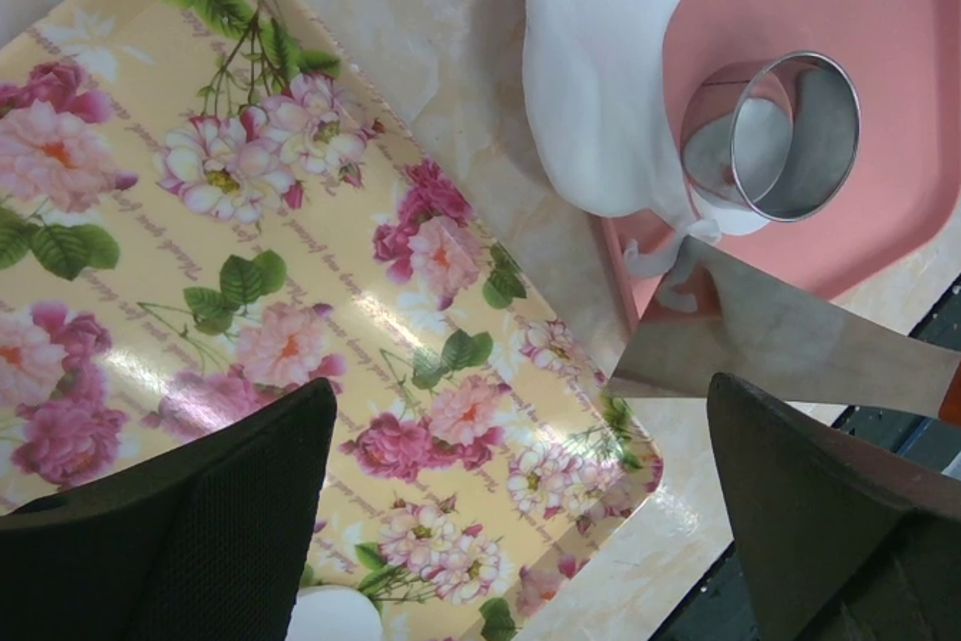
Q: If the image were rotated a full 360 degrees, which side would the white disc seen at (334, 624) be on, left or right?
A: left
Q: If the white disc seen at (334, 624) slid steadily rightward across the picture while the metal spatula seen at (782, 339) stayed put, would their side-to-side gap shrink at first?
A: yes
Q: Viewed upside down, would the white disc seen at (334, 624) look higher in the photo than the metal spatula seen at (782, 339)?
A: yes
